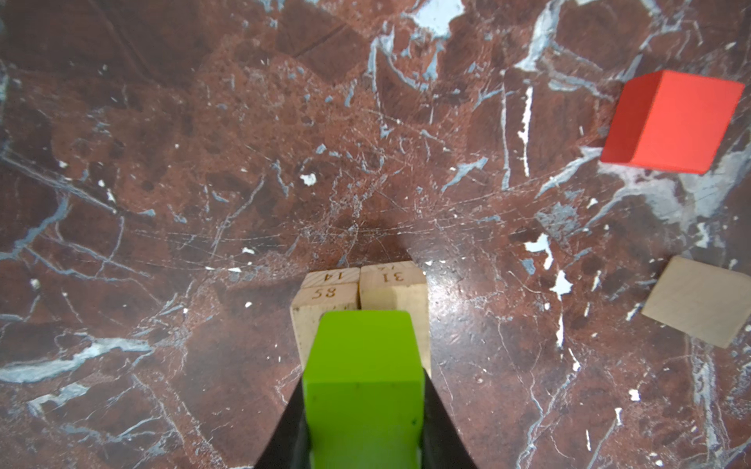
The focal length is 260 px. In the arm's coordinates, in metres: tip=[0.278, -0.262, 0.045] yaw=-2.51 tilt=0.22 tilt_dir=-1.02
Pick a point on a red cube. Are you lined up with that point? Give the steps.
Red cube: at (674, 111)
Spot straight below the gripper: (369, 323)
Offset right in the image ≈ 0.108 m
Offset up in the image ≈ 0.090 m
Image right, in the arm's axes = (cos(yaw), sin(yaw)) = (cos(-2.51), sin(-2.51)) = (-0.807, -0.590)
Image up, in the arm's axes = (-sin(yaw), cos(yaw)) = (0.590, -0.807)
Move = offset right × image right + offset up × image up = 0.108 × (-0.807, -0.590) + 0.090 × (0.590, -0.807) = (-0.034, -0.136) m
New position = tip + move = (0.278, -0.262) + (-0.034, -0.136) = (0.244, -0.398) m
Length of the move = √((-0.034)² + (-0.136)²) = 0.140 m
Lined up (within 0.02 m)? 0.140 ≥ 0.02, so no
